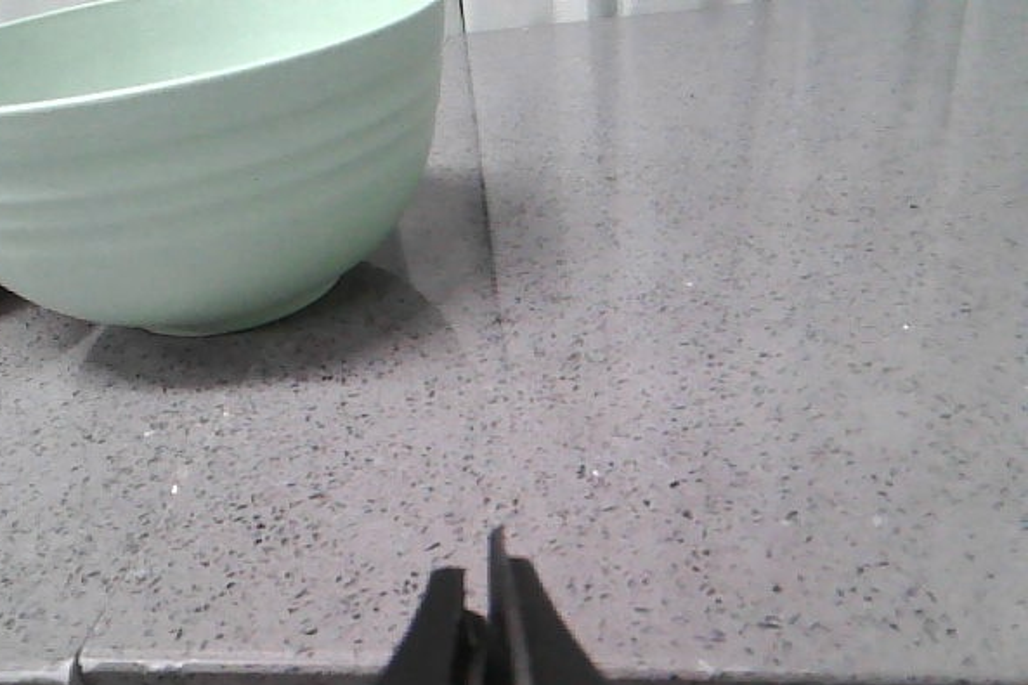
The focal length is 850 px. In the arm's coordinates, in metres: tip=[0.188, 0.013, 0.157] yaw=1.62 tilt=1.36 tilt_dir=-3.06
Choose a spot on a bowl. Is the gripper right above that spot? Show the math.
Bowl: pixel (179, 163)
Where the gripper would land: below the picture
Error right in the picture ≈ -0.076 m
Error up in the picture ≈ 0.143 m
Picture right, in the arm's axes = (cos(yaw), sin(yaw)) = (cos(1.62), sin(1.62)) = (-0.049, 0.999)
Picture up, in the arm's axes = (-sin(yaw), cos(yaw)) = (-0.999, -0.049)
Move = error right × picture right + error up × picture up = -0.076 × (-0.049, 0.999) + 0.143 × (-0.999, -0.049) = (-0.139, -0.083) m
Goal = tip + move = (0.188, 0.013) + (-0.139, -0.083) = (0.049, -0.070) m
Length of the move = √((-0.139)² + (-0.083)²) = 0.162 m
Lined up (within 0.02 m)? 0.162 ≥ 0.02, so no
